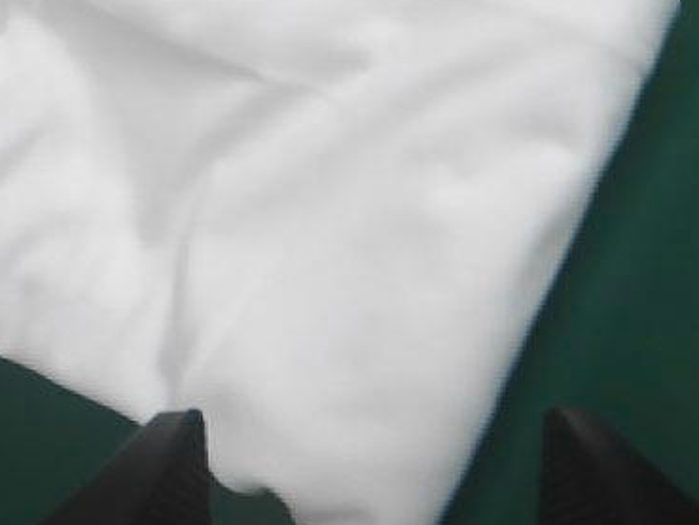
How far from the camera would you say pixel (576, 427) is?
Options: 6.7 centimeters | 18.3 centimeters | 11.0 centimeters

11.0 centimeters

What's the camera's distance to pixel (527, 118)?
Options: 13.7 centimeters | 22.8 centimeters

22.8 centimeters

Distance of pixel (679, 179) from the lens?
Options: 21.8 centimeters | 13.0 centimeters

21.8 centimeters

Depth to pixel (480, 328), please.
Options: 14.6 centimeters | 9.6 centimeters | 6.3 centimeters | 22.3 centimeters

22.3 centimeters

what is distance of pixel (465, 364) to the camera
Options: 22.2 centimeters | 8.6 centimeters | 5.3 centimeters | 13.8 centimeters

22.2 centimeters

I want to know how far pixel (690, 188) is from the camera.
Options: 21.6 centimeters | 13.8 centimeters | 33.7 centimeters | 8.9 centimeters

21.6 centimeters

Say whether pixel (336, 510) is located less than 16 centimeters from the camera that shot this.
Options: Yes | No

No

